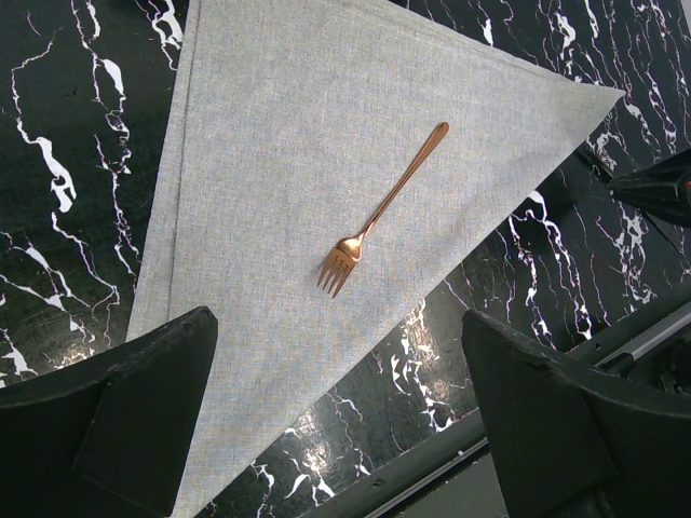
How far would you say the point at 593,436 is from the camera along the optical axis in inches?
2.97

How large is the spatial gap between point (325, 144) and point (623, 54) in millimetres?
448

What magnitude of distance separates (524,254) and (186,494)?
1.235ft

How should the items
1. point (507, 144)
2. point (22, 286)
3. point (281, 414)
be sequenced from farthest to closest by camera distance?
1. point (507, 144)
2. point (281, 414)
3. point (22, 286)

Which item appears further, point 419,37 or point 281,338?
point 419,37

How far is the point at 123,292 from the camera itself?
0.293m

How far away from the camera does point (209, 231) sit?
12.51 inches

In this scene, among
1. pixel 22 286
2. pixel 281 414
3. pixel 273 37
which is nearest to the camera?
pixel 22 286

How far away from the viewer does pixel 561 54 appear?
1.613 ft

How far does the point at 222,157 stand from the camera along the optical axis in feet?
1.069

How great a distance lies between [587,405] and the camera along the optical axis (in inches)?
3.01

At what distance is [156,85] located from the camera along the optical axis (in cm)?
31.3

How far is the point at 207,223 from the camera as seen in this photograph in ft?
1.042

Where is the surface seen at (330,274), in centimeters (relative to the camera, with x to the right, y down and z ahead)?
(-1.3, 1.0, 35.1)

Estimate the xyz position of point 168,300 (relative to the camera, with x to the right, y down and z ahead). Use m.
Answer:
(-0.129, 0.027, 0.303)

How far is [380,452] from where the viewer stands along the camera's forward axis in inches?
14.19

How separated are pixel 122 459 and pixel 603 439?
9.8 centimetres

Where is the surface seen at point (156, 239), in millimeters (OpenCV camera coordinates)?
(-138, -17, 303)

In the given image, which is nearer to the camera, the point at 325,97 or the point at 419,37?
the point at 325,97

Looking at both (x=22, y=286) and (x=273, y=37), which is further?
(x=273, y=37)

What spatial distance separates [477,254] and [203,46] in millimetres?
305

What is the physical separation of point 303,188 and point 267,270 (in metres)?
0.075

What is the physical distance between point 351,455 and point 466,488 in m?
0.122
